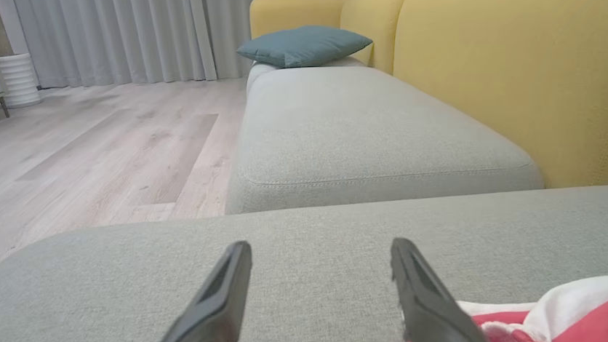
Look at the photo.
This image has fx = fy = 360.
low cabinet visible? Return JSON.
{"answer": false}
Locate any backrest and estimate the distance from the camera (centimetres). Return JSON.
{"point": [582, 65], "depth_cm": 58}
The pillow — depth (centimetres)? Return JSON.
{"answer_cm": 164}
